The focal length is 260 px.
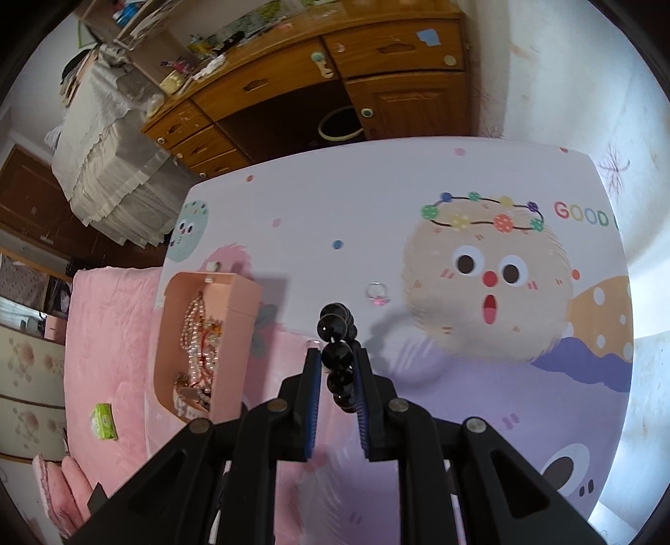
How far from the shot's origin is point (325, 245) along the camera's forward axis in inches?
10.41

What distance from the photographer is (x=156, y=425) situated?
299 mm

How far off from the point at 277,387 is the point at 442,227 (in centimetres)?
22.6

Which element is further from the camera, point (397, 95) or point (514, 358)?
point (397, 95)

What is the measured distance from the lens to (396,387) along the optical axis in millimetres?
203

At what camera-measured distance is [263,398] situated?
24.4 centimetres

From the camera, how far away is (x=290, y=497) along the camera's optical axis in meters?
0.202

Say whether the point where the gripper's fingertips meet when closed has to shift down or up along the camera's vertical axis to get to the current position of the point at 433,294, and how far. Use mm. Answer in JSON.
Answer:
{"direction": "up", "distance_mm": 32}

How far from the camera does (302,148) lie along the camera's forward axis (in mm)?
1157

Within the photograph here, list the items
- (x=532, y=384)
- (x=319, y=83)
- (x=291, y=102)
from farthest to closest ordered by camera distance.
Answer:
(x=291, y=102) > (x=319, y=83) > (x=532, y=384)

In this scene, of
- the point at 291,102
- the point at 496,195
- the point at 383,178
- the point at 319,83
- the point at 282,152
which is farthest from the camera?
the point at 282,152

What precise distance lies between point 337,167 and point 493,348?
260mm

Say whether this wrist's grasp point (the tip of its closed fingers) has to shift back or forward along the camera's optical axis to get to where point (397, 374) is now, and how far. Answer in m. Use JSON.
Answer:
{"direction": "forward", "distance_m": 0.077}

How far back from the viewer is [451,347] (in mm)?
195

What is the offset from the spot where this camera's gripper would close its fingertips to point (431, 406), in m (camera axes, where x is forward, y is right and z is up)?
(0.058, 0.078, -0.061)

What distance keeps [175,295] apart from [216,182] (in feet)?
0.692

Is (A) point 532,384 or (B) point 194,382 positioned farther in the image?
(B) point 194,382

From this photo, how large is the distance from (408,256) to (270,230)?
0.166 metres

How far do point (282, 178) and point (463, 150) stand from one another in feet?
0.765

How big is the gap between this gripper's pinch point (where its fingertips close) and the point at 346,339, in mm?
12

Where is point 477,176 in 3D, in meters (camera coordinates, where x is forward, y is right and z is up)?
(0.223, 0.149, 0.119)

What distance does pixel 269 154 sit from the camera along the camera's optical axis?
997mm

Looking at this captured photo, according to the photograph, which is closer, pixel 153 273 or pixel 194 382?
pixel 194 382

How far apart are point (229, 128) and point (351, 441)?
102.1 cm

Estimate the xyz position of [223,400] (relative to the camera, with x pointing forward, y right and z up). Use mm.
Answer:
(225, -115, -113)

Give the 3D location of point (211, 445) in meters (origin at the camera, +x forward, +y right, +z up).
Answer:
(0.060, -0.038, -0.048)

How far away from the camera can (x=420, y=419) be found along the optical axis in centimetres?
7.0
